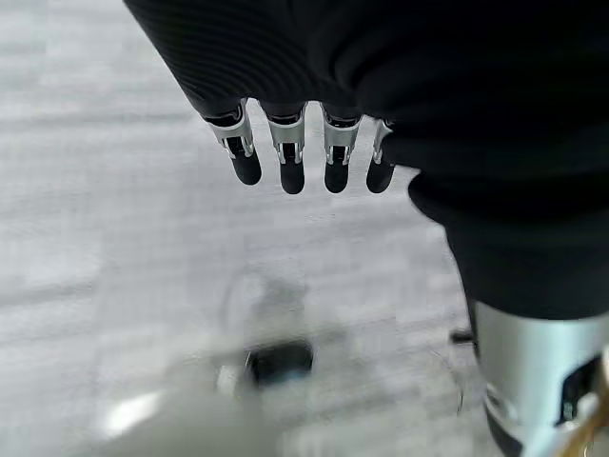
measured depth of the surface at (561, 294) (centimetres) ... 6.6
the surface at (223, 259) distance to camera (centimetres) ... 56.9
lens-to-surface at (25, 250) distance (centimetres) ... 52.1
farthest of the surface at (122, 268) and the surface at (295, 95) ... surface at (122, 268)
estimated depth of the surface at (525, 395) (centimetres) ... 8.9
